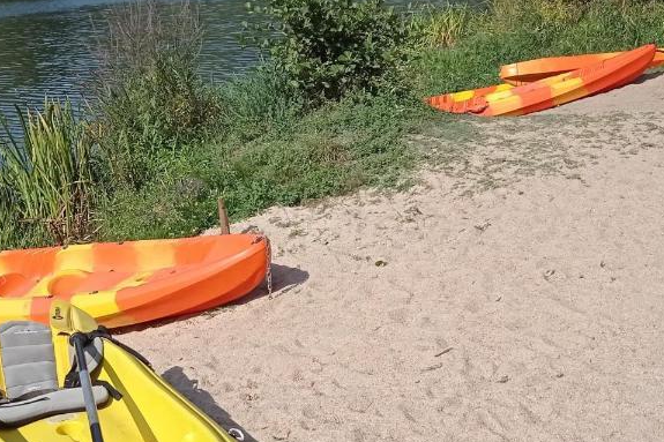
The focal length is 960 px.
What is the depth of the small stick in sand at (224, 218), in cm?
691.0
